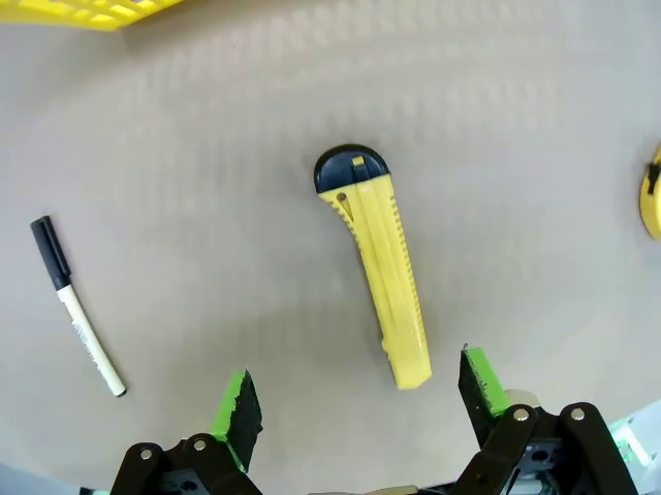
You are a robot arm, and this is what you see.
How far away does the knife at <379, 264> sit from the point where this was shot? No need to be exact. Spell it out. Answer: nineteen centimetres
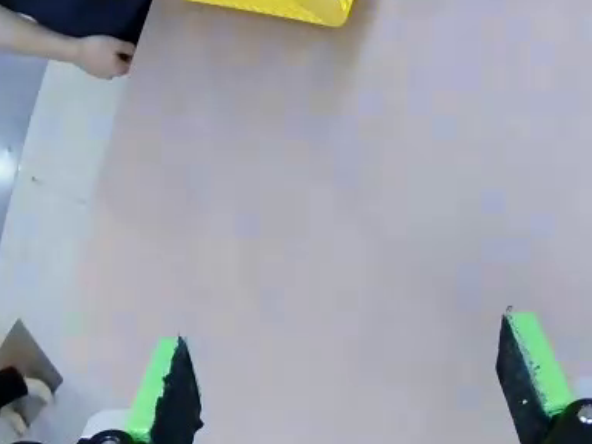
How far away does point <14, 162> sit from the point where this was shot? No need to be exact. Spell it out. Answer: one hundred eighty centimetres
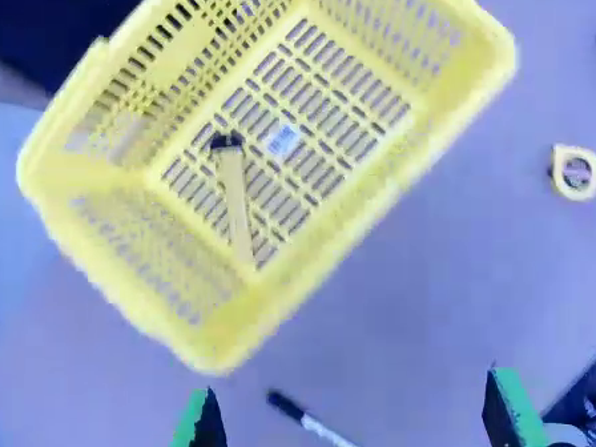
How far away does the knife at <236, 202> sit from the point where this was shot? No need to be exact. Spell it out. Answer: fifty-three centimetres
